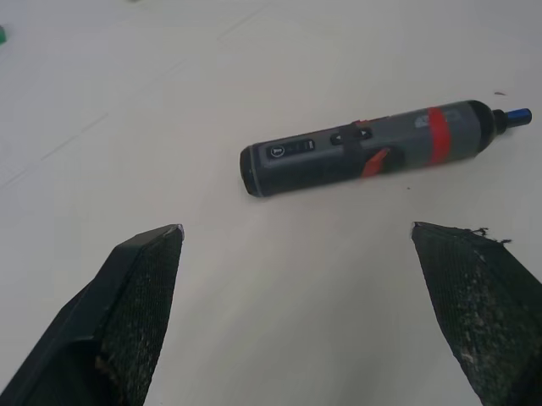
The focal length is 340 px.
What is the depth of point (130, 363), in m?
0.07
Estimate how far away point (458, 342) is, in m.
0.08
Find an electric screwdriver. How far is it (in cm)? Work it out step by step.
Location: (454, 131)
Endpoints: (381, 117), (391, 171)
Size in pixels = √((391 - 381)² + (171 - 117)²) = 55 px
Real size ≈ 3.2 cm
Depth = focal length × real size / size in pixels = 340 × 3.2 / 55 = 19.8 cm
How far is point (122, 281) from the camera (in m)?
0.07
